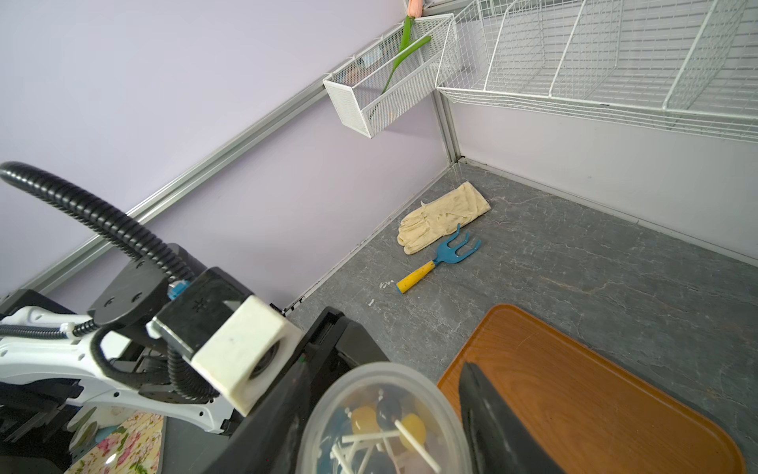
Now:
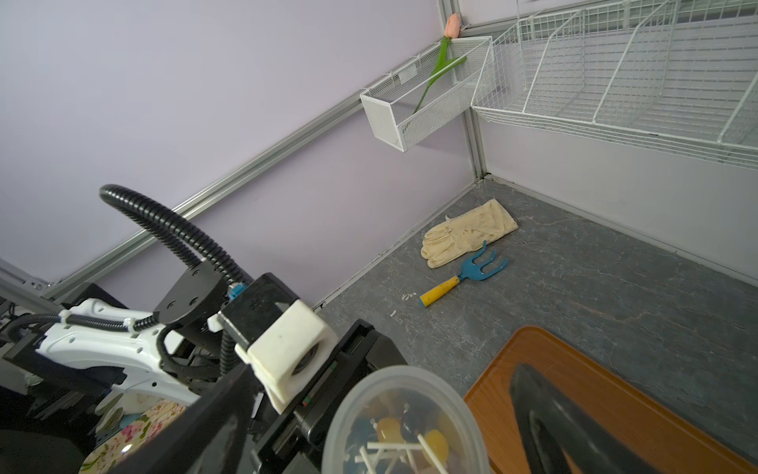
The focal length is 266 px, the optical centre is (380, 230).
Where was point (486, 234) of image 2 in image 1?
[460, 217]
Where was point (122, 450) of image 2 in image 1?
[103, 464]
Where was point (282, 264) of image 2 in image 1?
[255, 261]
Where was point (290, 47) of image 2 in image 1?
[244, 33]
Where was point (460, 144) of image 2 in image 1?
[432, 128]
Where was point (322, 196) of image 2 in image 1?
[292, 189]
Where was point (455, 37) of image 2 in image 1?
[418, 16]
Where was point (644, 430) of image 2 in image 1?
[608, 394]
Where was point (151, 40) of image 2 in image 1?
[85, 27]
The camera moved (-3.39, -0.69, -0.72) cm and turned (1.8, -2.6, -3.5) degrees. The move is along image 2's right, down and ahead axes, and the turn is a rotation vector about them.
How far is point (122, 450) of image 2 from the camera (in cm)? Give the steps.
Same point in image 1: (103, 464)
Lens distortion: small, but non-square pixels can throw off triangulation
Estimated depth: about 65.8 cm
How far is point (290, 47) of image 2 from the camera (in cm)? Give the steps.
Same point in image 1: (244, 33)
Lens distortion: small, but non-square pixels can throw off triangulation
Estimated depth: about 53.5 cm
